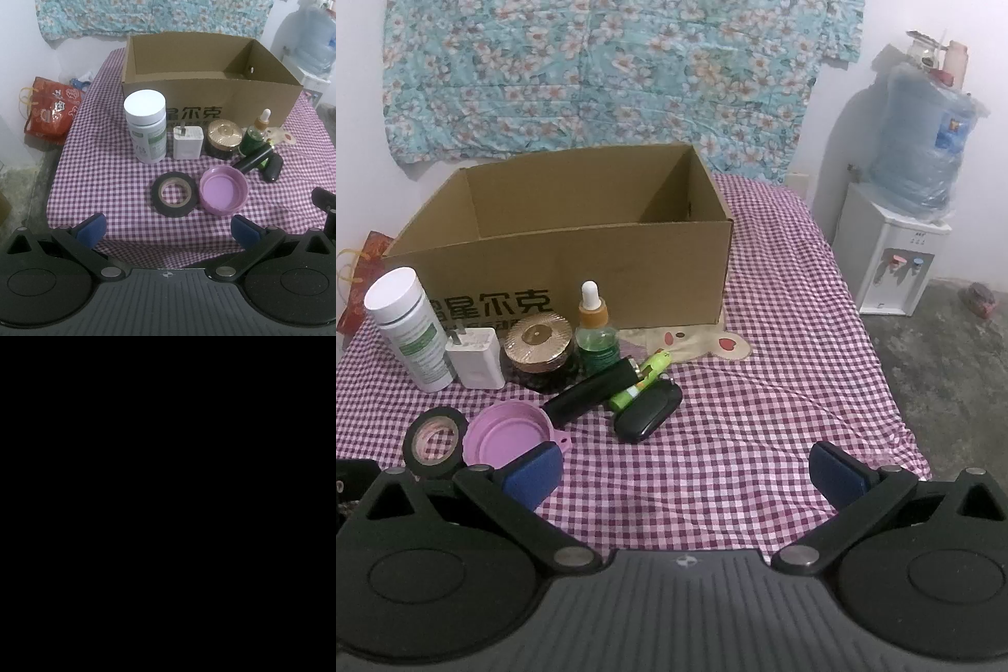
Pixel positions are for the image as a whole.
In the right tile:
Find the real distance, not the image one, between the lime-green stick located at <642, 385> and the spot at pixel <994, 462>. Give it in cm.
My estimate is 101.9 cm.
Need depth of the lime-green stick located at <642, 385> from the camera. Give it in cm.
The lime-green stick located at <642, 385> sits about 29.4 cm away.
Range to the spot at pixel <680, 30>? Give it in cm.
I'd estimate 73.8 cm.
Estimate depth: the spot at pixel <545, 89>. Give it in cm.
83.2 cm, roughly.
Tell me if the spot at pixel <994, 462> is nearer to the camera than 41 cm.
no
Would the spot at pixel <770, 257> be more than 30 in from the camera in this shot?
no
